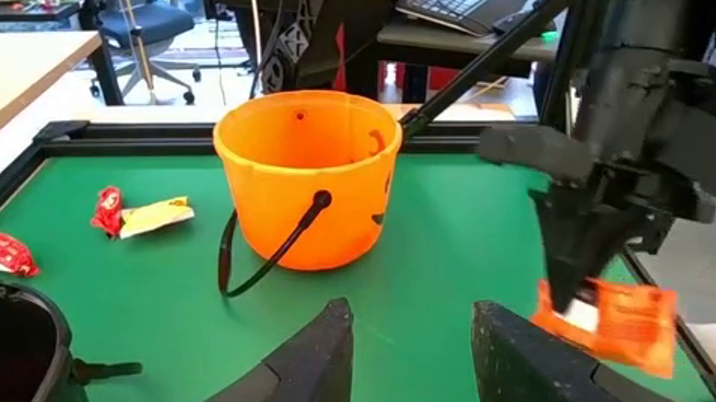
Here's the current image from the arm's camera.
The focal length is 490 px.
Q: Turn the image a quarter turn anticlockwise: which of the orange packet @ (x=629, y=339) or the red candy @ (x=2, y=252) is then nearer the right-hand edge?
A: The orange packet.
Q: With image x growing to the right, if the target is the orange packet @ (x=629, y=339) and the gripper is at the red candy @ (x=2, y=252), is the error (target x minus gripper x) positive or negative?
A: Positive.
Q: Split the photo with one vertical cut so the red candy @ (x=2, y=252) and the orange packet @ (x=629, y=339) land in different parts: is the red candy @ (x=2, y=252) in the left or right part?
A: Left.
Q: In the OpenGL convention, where the camera looks down the negative z axis, which object has the more negative z value, the orange packet @ (x=629, y=339) or the red candy @ (x=2, y=252)?
A: The red candy.
Q: If a lamp at the camera lit two equally pale objects, which would get less light, the red candy @ (x=2, y=252) or the orange packet @ (x=629, y=339)?
A: The red candy.
